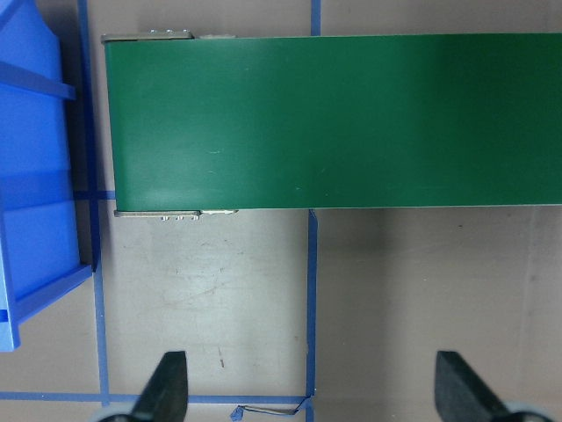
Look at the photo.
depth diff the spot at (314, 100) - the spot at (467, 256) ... -3.4 inches
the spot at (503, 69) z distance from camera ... 14.2 inches
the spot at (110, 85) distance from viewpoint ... 14.3 inches
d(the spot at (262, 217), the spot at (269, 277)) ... 2.7 inches
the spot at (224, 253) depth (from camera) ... 17.9 inches
